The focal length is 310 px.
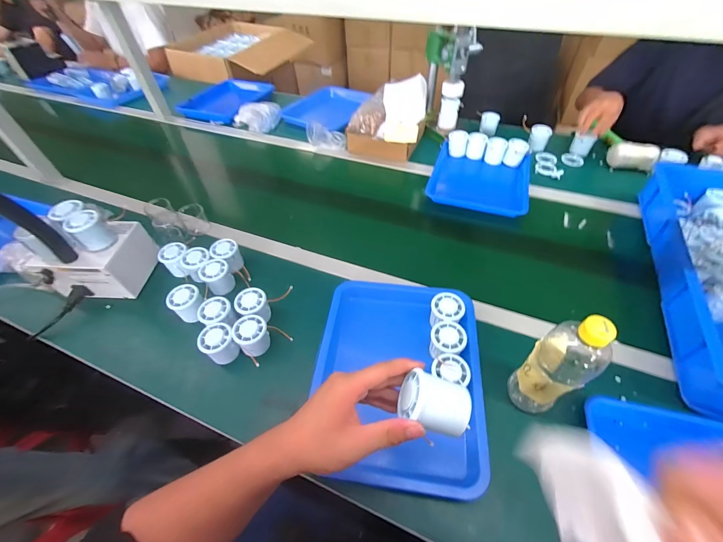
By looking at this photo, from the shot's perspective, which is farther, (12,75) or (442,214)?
(12,75)

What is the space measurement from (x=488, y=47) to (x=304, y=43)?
0.954 m

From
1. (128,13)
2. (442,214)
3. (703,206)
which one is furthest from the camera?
(128,13)

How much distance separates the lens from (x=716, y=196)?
0.729 metres

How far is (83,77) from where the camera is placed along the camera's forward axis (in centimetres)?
150.4

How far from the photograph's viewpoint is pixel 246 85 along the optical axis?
4.772 feet

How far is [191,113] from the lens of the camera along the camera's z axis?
3.935ft

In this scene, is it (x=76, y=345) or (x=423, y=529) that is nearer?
(x=423, y=529)

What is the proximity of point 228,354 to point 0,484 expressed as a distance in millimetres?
534

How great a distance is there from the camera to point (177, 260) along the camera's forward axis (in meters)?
0.656

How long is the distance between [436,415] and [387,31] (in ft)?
8.884

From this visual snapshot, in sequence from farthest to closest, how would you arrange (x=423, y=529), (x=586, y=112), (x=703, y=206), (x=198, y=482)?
(x=586, y=112) → (x=703, y=206) → (x=423, y=529) → (x=198, y=482)

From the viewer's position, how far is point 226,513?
12.50 inches

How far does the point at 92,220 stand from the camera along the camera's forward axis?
574 millimetres

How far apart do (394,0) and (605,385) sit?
714 millimetres

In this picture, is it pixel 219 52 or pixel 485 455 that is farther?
pixel 219 52

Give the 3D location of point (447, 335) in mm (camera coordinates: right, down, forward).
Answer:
(142, 106, 521)

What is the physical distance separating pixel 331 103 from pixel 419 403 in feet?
4.324

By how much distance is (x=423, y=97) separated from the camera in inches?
38.67

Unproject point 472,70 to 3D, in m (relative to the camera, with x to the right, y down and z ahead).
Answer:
(0.397, -0.719, 1.129)

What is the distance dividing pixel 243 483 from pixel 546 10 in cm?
82.1

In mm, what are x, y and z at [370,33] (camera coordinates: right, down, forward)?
(63, -1730, 2288)

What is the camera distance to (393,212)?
48.42 inches
